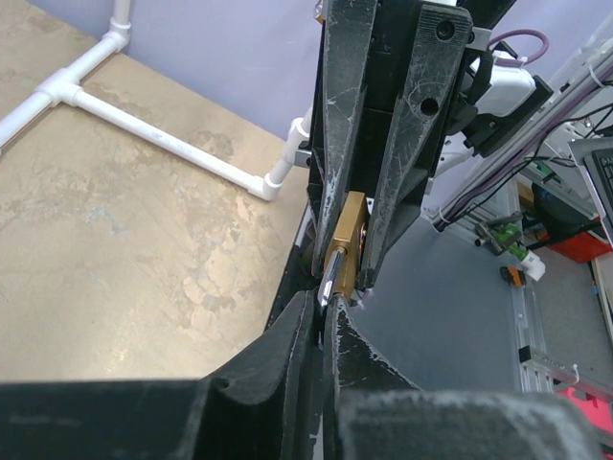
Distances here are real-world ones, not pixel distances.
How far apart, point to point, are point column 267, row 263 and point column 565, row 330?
Roughly 2294 mm
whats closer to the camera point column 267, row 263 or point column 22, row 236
Point column 22, row 236
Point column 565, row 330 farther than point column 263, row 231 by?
Roughly 1547 mm
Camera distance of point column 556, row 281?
Roughly 2499 mm
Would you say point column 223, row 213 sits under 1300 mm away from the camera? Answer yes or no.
Yes
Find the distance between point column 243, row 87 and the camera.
Roughly 838 mm
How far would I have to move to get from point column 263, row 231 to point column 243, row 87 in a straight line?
Roughly 317 mm
